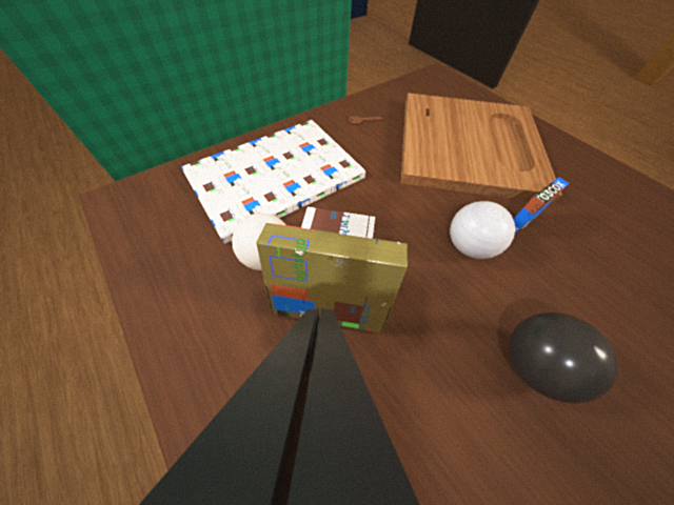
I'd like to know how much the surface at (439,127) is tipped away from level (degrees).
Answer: roughly 0°
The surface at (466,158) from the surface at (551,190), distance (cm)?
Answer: roughly 12 cm
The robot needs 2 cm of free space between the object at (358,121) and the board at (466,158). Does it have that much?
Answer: yes
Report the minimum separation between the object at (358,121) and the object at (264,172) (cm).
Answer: roughly 5 cm
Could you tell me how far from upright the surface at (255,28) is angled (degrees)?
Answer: roughly 0°
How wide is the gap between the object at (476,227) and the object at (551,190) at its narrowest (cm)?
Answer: roughly 2 cm
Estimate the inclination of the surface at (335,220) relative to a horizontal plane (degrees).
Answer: roughly 0°
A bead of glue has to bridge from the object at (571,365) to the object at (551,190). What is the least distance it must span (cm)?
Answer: roughly 11 cm
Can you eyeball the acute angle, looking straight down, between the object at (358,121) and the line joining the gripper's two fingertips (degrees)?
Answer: roughly 10°
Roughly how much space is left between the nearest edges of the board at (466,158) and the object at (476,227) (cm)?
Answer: roughly 6 cm
